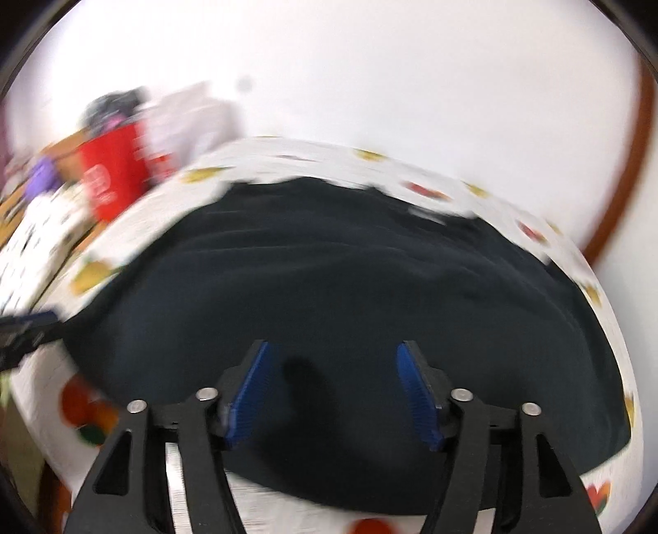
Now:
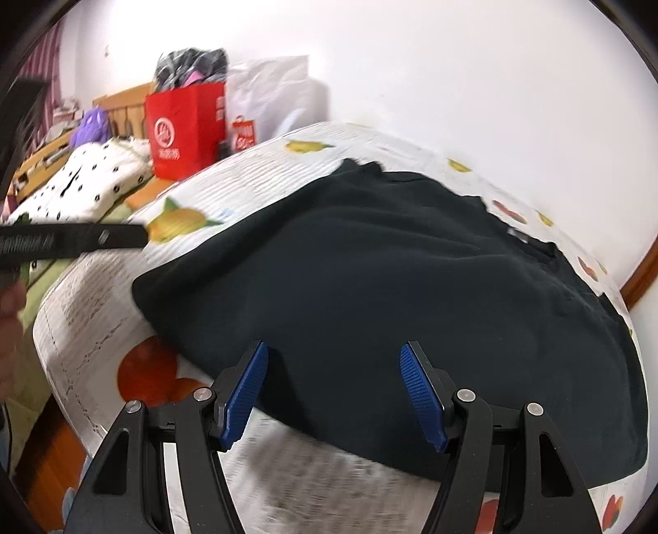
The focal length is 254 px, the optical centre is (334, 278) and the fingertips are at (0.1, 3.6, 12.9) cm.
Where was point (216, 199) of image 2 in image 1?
[121, 245]
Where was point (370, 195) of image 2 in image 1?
[235, 216]
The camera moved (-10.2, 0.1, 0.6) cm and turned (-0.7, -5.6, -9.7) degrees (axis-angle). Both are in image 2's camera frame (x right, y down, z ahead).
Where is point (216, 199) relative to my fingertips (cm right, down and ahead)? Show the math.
In image 1: (121, 245)
Lens distortion: too large to triangulate
Estimated depth ≈ 24.6 cm
Right of the camera ≈ -12.9 cm
Down from the camera ≈ -8.7 cm
Offset = (right, down, depth) - fingertips = (-12.9, -8.7, 24.6) - (0.1, 3.6, 12.9) = (-13.0, -12.3, 11.7) cm
Between the fingers? no
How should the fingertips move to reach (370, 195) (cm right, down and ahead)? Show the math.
In image 1: (235, 216)
Lens distortion: too large to triangulate
Estimated depth ≈ 22.6 cm
Right of the camera ≈ 3.4 cm
Down from the camera ≈ -7.8 cm
Offset = (right, down, depth) - fingertips = (3.4, -7.8, 22.6) - (0.1, 3.6, 12.9) = (3.3, -11.4, 9.7) cm
Between the fingers? no
